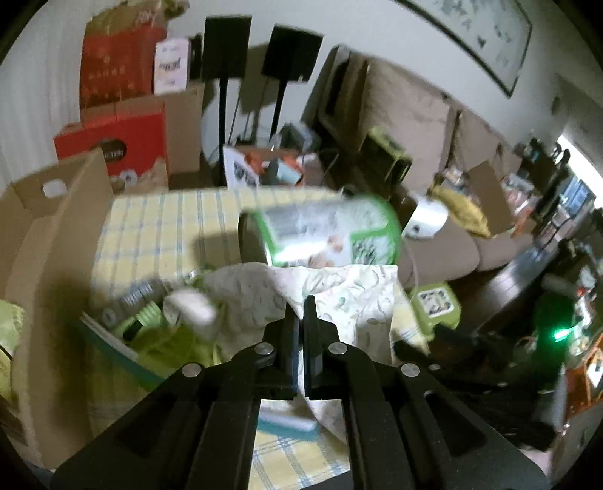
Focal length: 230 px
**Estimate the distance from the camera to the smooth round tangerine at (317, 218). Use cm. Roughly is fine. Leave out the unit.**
No smooth round tangerine visible.

**Where in the image do you see a green-and-white can, and how far from the camera (in cm)?**
(332, 234), 19 centimeters

**Find the distance between the point at (474, 281) and the point at (262, 77). Use cm. Roughly is fine. Leave out the unit.**
173

**From the camera's point of view, how much farther is the point at (140, 145) than the white patterned cloth at (339, 290) (cm)? Roughly is fine. Leave out the unit.**
29

